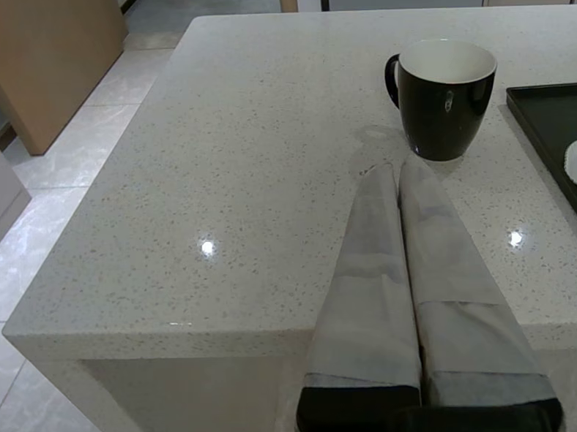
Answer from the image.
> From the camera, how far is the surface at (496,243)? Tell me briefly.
14.9in, roughly.
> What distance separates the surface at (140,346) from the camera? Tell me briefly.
Estimated at 14.7in.
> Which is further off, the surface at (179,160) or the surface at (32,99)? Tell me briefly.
The surface at (32,99), I'd say.
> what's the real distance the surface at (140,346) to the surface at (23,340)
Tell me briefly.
It's about 3.5in.
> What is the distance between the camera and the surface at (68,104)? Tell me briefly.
It's about 87.6in away.
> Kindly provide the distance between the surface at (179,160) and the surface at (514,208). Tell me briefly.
It comes to 13.1in.
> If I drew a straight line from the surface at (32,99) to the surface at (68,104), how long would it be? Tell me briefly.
Just about 9.9in.
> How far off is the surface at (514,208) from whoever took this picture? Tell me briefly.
Around 16.0in.
